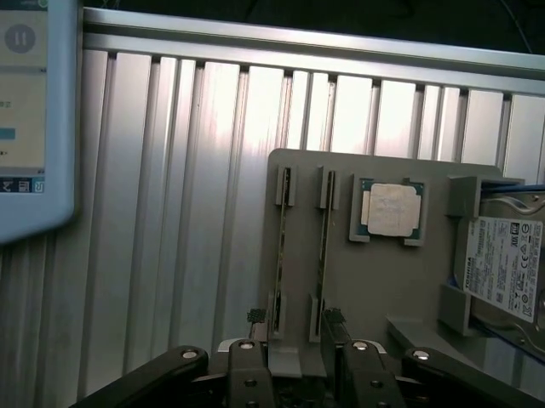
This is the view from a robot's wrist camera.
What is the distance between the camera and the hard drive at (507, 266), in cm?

22.4

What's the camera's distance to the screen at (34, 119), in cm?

26.7

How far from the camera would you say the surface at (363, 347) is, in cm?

10.4

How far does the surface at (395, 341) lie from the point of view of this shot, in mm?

294

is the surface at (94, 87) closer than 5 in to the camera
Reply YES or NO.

NO

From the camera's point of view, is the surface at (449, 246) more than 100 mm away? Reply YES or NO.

YES

